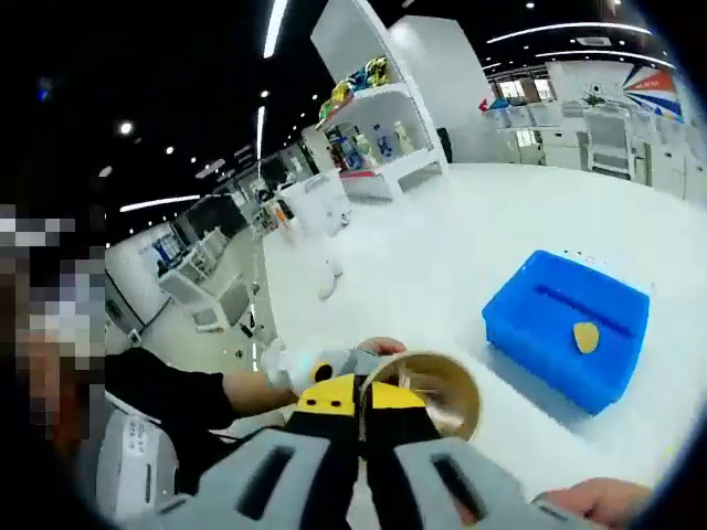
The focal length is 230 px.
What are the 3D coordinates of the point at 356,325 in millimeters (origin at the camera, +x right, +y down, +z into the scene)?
(-20, 123, 474)

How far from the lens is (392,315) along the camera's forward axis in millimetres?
455

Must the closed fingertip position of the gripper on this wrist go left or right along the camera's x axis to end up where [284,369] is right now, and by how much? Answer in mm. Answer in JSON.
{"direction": "left", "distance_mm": 97}

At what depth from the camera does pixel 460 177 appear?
0.981 m

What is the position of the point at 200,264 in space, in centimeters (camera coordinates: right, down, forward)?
(-428.6, -4.5, 494.3)

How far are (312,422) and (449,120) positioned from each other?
304.4 centimetres

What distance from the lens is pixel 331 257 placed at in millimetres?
800

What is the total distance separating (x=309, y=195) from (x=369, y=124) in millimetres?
644

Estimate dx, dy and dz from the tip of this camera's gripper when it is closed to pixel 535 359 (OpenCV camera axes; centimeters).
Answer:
(19.9, 6.0, 8.8)

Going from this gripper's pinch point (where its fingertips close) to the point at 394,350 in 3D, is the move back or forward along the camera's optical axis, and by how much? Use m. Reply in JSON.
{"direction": "forward", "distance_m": 0.167}

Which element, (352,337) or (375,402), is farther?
(352,337)

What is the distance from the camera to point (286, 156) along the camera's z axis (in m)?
6.243

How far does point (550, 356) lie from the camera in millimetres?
183

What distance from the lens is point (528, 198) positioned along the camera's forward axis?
589 millimetres

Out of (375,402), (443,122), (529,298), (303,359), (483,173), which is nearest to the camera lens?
(375,402)

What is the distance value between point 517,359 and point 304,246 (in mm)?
940

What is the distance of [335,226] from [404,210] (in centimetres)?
31.8

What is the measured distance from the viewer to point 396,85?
862 millimetres

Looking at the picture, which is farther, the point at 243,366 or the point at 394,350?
the point at 243,366

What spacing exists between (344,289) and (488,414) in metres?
0.452

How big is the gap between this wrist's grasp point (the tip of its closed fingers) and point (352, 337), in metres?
0.333

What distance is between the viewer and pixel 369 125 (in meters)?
1.240

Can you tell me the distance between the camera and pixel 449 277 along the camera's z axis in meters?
0.474

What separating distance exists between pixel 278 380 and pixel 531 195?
815mm

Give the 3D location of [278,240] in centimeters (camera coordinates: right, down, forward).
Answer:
(-52.4, -15.7, 133.4)

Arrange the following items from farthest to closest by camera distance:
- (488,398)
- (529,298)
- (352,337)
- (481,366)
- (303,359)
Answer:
1. (352,337)
2. (529,298)
3. (481,366)
4. (488,398)
5. (303,359)

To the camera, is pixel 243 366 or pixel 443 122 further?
pixel 443 122
